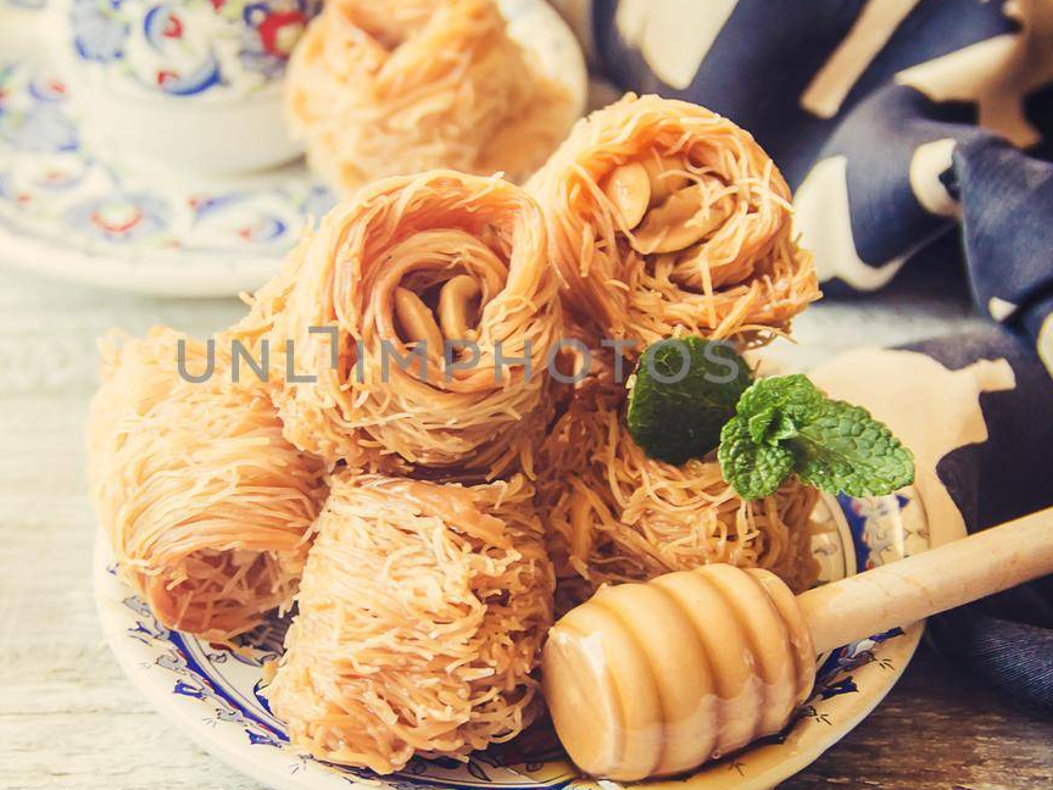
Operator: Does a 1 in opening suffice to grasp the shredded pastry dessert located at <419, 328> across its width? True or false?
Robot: False
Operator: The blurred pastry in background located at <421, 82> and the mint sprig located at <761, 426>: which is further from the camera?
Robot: Looks like the blurred pastry in background.
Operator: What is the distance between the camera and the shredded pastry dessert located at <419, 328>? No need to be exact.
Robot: Approximately 14 in.
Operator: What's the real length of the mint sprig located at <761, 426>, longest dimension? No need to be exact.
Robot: It's 2 in long.
